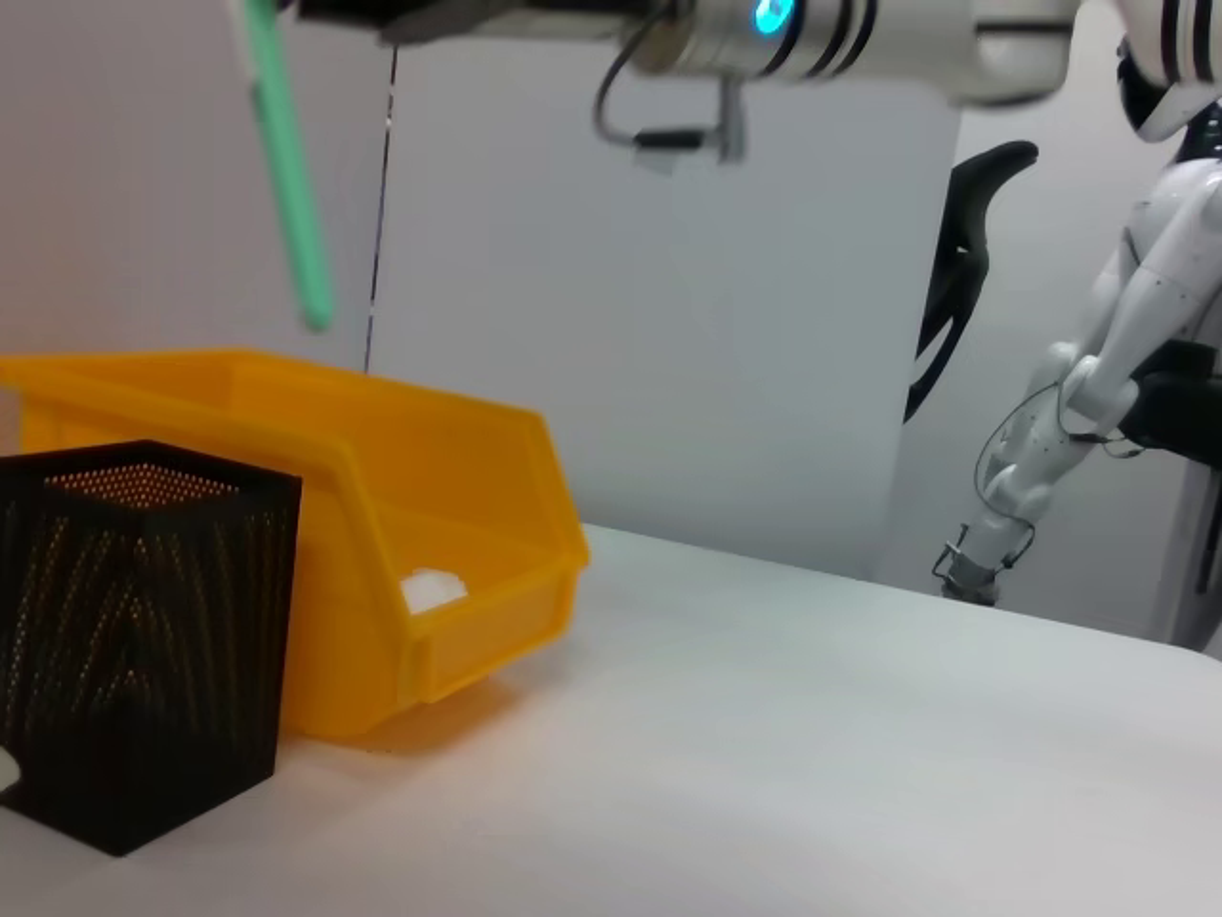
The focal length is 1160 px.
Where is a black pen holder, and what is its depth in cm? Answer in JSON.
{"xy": [136, 658], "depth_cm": 34.5}
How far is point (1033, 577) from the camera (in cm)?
240.1
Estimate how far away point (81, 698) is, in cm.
35.3
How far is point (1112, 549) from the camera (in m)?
2.35
